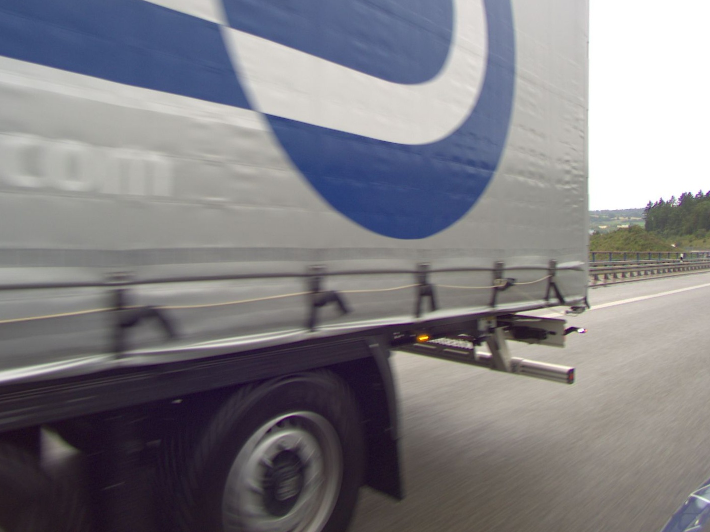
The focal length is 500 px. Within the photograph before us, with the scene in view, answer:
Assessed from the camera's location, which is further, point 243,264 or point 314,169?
point 314,169

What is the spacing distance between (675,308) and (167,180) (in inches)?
580

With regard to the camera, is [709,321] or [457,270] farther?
[709,321]

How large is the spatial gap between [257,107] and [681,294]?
19.2 meters

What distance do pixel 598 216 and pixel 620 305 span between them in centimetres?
1084

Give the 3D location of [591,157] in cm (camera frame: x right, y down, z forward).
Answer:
(182, -82, 407)

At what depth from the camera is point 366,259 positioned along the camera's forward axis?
2.26 metres

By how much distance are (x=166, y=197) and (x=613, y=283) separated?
23.9 meters

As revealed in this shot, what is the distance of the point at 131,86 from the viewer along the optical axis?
4.89ft

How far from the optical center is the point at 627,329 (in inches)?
388

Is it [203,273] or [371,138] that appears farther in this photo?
[371,138]

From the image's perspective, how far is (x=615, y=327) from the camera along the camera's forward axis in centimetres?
1008

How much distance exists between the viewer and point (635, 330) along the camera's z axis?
9.90m

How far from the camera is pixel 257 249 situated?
200 centimetres

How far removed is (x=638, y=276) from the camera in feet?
88.6

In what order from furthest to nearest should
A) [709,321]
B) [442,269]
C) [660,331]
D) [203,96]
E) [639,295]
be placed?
[639,295] > [709,321] > [660,331] > [442,269] > [203,96]

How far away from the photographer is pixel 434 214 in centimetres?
252

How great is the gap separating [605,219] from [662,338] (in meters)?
6.01

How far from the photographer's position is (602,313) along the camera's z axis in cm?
1205

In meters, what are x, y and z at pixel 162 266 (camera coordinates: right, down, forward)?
(-0.62, 0.00, 1.55)

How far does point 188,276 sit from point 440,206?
1474 millimetres

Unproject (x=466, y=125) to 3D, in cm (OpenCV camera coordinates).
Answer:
(60, -74, 279)

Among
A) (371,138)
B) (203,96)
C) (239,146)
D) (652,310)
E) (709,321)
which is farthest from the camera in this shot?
(652,310)
